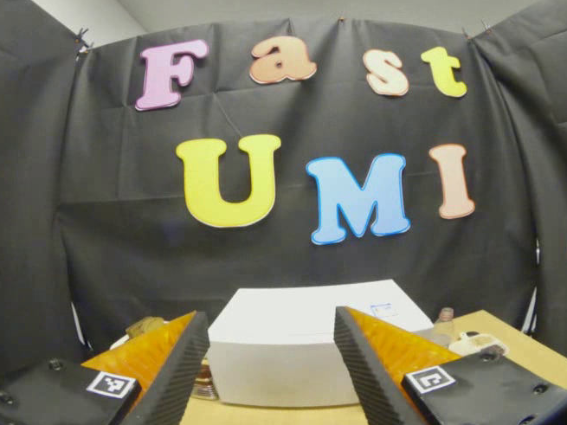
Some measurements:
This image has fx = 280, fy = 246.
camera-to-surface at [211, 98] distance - 916 millimetres
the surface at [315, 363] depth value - 439 millimetres
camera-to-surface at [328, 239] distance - 895 millimetres
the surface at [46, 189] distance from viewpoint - 685 millimetres
